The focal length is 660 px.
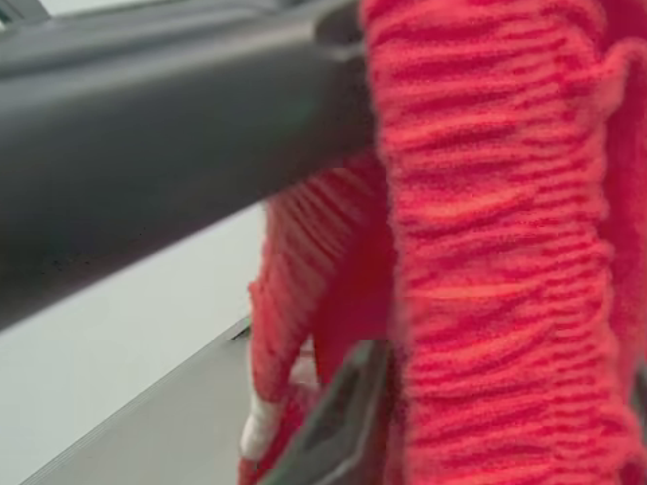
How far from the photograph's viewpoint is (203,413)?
962 millimetres

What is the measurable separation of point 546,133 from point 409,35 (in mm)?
18

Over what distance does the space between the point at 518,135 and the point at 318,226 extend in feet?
0.15

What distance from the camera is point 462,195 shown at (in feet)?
0.23

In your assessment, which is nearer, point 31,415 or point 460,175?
point 460,175

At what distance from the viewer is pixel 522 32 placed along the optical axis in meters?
0.07

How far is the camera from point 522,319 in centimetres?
6.7

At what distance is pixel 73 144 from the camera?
0.245ft

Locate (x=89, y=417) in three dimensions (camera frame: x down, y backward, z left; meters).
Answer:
(0.210, -0.838, 0.272)

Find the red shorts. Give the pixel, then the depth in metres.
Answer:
(501, 229), 0.068 metres

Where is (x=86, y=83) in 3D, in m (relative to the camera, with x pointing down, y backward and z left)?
(-0.016, -0.076, 0.024)

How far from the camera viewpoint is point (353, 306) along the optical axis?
116mm

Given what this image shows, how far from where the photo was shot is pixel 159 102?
7.5 cm

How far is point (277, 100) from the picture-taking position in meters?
0.08

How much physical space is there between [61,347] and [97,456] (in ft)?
0.69

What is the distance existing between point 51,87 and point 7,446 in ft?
2.61
